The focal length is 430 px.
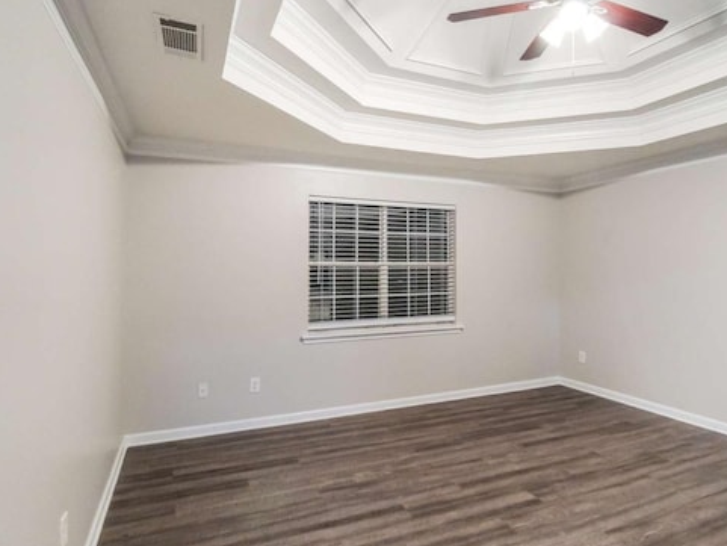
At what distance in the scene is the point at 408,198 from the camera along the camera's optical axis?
14.4 ft

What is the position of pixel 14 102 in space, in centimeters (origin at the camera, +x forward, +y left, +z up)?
(130, 96, 47)

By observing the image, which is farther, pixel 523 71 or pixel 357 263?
pixel 357 263

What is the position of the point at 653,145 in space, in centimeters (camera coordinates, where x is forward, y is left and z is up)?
(346, -252, 110)

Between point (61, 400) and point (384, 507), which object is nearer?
point (61, 400)

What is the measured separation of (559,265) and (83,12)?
4.83 metres

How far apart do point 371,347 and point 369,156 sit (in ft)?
5.95

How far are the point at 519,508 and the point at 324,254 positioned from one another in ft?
8.66

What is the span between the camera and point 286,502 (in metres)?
2.58

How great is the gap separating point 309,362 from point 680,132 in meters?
3.67

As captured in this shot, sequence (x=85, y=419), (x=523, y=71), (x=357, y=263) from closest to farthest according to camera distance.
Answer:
1. (x=85, y=419)
2. (x=523, y=71)
3. (x=357, y=263)

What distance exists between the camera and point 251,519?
7.94 ft

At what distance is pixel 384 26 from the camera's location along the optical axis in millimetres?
2701

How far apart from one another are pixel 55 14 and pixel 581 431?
4165 mm

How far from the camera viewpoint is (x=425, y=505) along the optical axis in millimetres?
2454

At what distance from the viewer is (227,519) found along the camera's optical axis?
95.7 inches

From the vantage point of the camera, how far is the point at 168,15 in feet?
6.13

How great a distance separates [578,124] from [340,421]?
11.1ft

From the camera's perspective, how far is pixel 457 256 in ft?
14.9

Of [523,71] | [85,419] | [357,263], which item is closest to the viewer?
[85,419]

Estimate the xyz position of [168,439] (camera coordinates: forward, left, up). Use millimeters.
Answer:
(3603, 1535, -1333)

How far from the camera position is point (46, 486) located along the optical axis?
5.08ft

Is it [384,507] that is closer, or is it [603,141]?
[384,507]
